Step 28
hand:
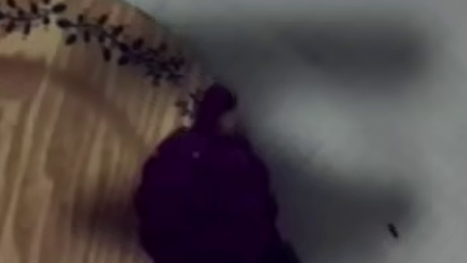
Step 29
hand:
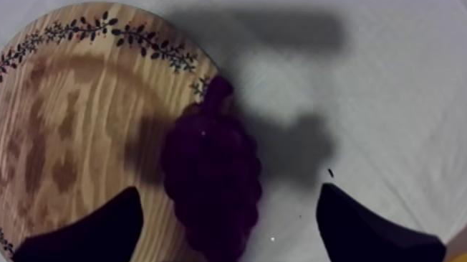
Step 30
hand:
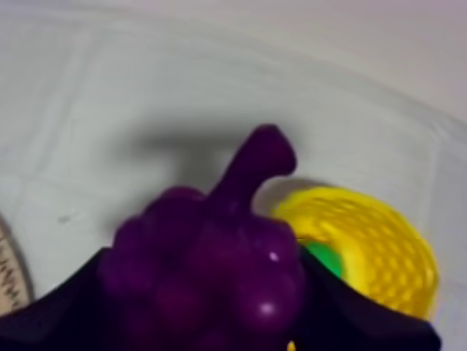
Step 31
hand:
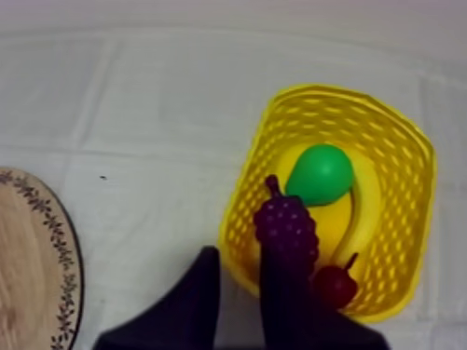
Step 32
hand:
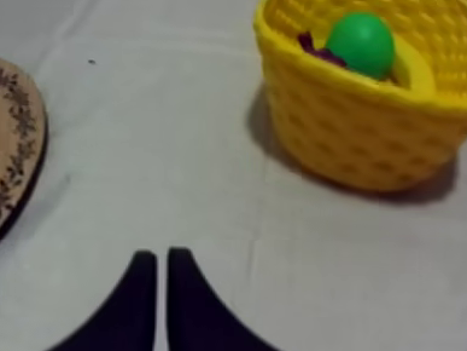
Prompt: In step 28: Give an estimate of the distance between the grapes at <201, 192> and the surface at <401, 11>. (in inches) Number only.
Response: 5.9

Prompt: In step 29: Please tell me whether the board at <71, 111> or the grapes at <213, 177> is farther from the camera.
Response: board

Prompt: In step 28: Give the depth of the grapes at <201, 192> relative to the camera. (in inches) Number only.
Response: 9.8

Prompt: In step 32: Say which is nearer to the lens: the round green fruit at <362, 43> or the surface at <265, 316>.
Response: surface at <265, 316>

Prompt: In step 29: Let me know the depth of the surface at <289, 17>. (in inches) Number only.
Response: 7.9

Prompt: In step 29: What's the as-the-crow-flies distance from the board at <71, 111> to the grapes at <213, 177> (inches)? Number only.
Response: 5.6

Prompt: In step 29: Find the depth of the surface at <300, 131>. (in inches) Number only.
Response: 8.2

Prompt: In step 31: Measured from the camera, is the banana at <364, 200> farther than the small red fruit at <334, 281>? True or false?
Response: True.

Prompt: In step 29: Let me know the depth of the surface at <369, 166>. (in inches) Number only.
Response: 8.3

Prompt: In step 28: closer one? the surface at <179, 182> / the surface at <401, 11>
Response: surface at <179, 182>

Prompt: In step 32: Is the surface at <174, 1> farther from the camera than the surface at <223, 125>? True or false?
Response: True.

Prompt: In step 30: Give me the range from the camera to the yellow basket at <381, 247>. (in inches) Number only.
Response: 12.8

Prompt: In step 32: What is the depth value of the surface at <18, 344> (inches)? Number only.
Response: 9.8

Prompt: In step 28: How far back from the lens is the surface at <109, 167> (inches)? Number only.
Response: 11.9

